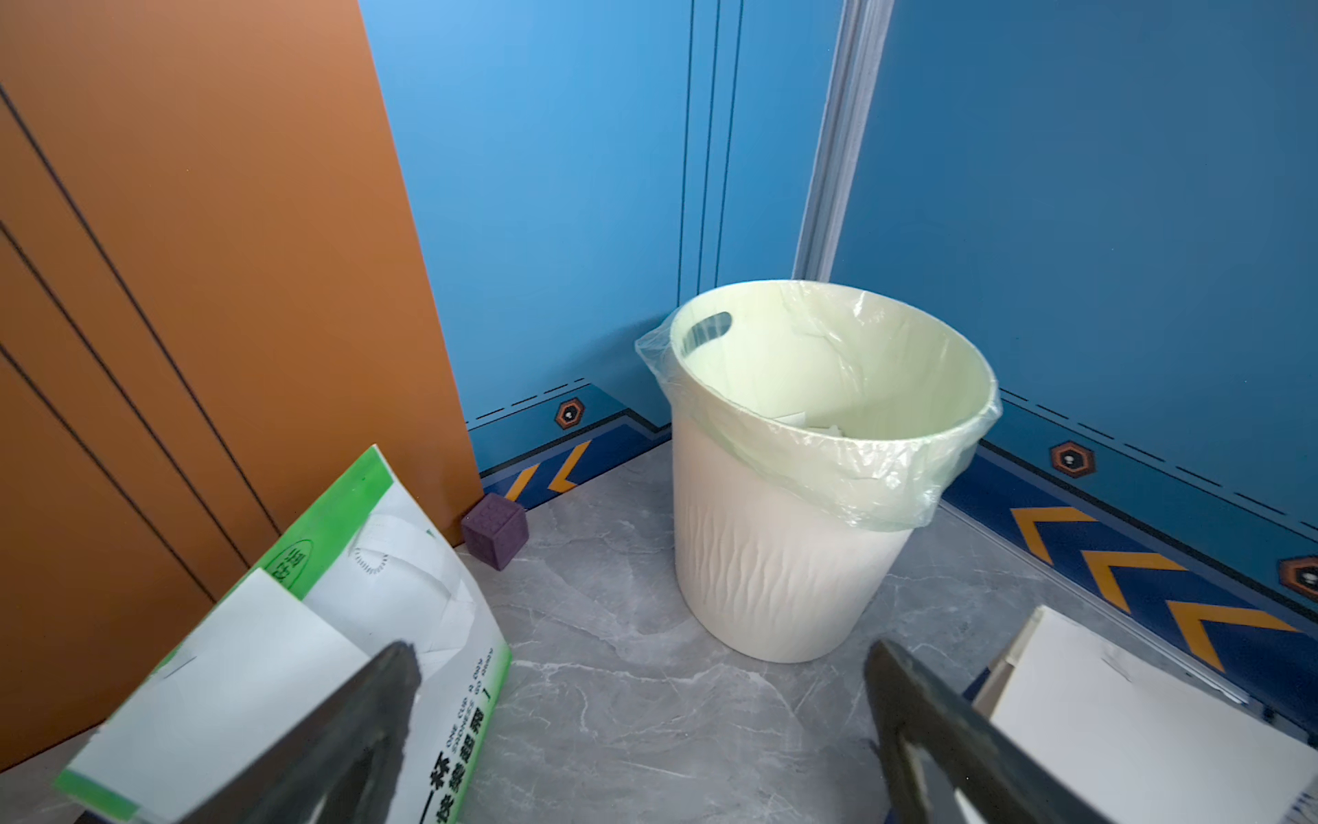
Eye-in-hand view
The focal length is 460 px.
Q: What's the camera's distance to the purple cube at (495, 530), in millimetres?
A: About 550 mm.
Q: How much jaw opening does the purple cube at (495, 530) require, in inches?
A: About 2.9 in.
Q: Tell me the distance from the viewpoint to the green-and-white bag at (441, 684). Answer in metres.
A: About 0.363 m.
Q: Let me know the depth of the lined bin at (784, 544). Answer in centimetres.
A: About 37.1 cm.
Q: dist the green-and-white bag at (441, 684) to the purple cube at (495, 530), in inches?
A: About 7.9 in.
